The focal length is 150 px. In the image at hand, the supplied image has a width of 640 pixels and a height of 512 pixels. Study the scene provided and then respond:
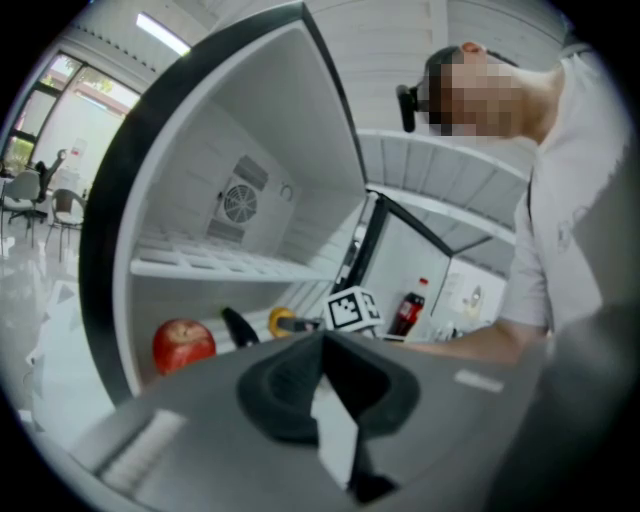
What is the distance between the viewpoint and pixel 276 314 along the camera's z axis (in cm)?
31.9

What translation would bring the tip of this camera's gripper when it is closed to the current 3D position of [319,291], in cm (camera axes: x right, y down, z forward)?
(-1.3, 3.6, 26.8)

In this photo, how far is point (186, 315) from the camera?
230 millimetres

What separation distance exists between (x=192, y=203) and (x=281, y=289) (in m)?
0.303

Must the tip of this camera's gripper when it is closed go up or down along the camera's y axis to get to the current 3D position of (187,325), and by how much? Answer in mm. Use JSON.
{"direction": "down", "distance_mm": 30}

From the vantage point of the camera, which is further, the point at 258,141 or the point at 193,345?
the point at 258,141

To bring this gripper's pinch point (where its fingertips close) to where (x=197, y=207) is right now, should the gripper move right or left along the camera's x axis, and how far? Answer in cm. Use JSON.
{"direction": "left", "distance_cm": 22.9}

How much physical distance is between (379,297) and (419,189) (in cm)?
112.6

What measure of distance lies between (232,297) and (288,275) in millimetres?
229

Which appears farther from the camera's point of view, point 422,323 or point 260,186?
point 422,323

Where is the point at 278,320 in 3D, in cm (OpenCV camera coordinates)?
(-9.0, 13.5, 29.5)

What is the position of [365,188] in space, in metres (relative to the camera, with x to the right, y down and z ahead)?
(0.105, -0.163, 0.335)

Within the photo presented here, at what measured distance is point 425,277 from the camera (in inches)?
16.83

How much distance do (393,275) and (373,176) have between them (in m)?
1.109

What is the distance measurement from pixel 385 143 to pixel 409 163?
223 millimetres

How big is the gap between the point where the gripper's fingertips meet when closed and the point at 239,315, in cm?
24.6

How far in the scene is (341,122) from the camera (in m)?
0.170

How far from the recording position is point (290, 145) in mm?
256

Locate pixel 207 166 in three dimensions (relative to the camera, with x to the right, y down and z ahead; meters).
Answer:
(-0.199, -0.158, 0.203)

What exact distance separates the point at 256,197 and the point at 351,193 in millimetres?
237

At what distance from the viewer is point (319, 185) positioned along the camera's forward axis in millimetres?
387

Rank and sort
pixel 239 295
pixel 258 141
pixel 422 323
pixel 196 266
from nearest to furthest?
pixel 196 266
pixel 258 141
pixel 239 295
pixel 422 323

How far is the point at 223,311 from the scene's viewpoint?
0.274m

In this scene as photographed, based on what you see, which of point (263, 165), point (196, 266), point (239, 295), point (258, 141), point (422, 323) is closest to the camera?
point (196, 266)

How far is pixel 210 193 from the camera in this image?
0.229 meters

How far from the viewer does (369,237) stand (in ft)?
1.181
